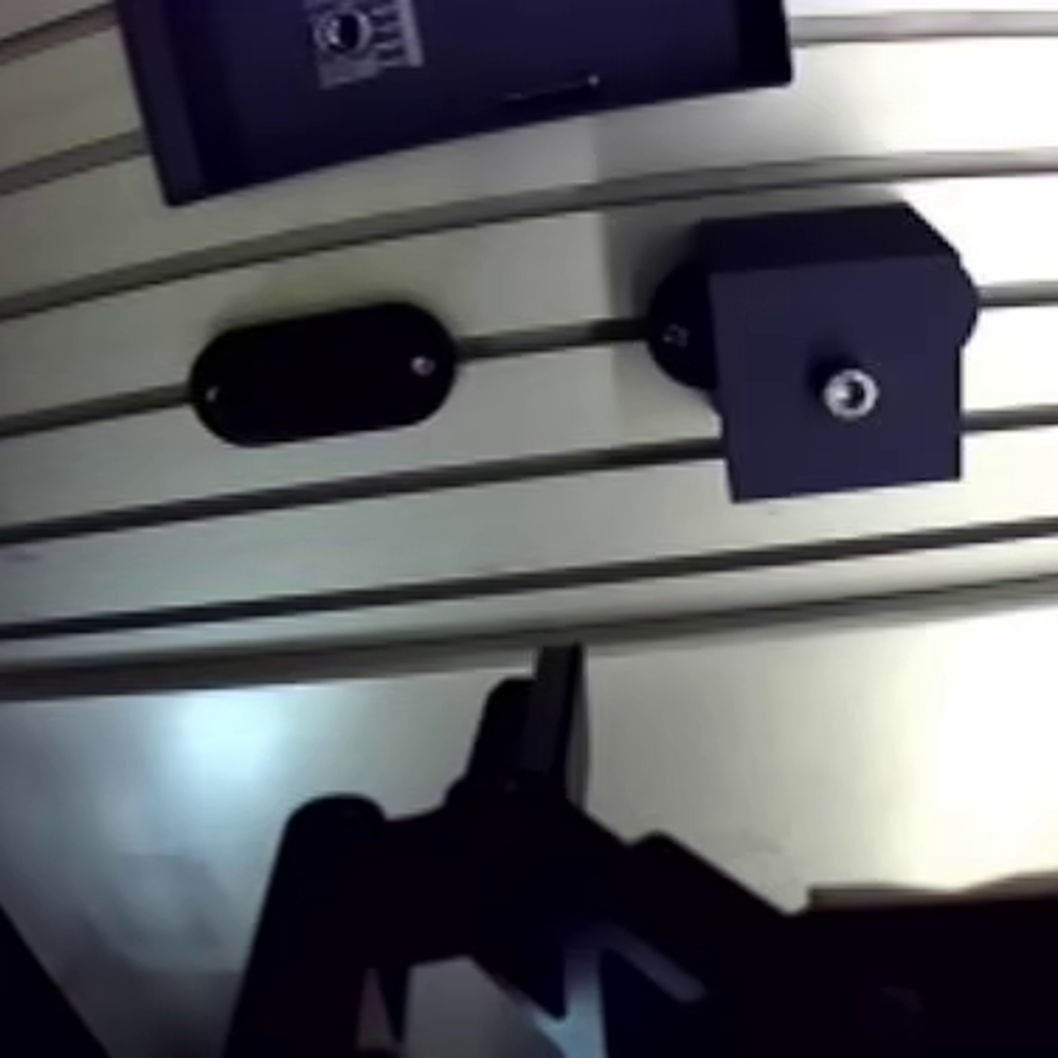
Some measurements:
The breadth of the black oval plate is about 43 millimeters.
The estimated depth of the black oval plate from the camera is 371 millimeters.
